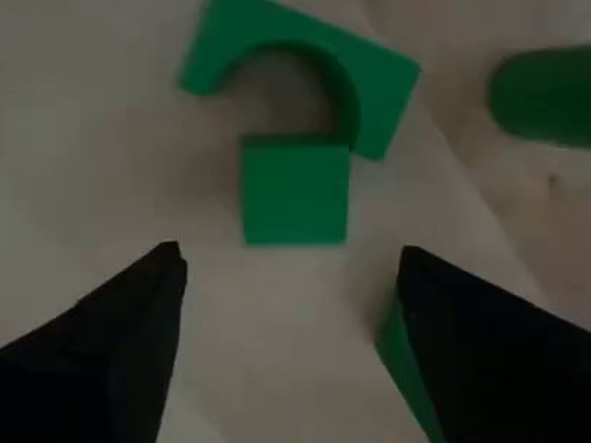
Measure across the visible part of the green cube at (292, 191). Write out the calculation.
Real size ≈ 2.9 cm
Opposite edges: (241, 191), (348, 191)
Size in pixels = 348 − 241 = 107 px
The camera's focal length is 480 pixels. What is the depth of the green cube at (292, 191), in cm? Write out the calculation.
Distance from the camera = focal length × real size / size in pixels = 480 × 2.9 / 107 = 13.0 cm
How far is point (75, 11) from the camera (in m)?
0.146
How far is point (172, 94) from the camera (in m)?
0.152
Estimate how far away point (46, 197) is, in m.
0.158
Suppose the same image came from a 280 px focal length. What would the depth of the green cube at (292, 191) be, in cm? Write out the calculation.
Distance from the camera = focal length × real size / size in pixels = 280 × 2.9 / 107 = 7.6 cm
